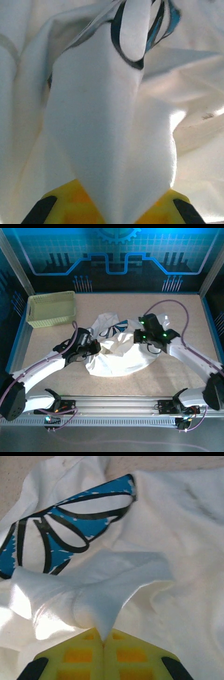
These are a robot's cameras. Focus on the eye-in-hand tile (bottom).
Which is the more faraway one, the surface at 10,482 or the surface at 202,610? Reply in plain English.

That would be the surface at 10,482.

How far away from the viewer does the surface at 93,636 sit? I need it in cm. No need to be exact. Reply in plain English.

8 centimetres.

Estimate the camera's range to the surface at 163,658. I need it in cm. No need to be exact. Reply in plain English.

It's about 6 centimetres away.

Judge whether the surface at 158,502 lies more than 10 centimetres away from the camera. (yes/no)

Yes

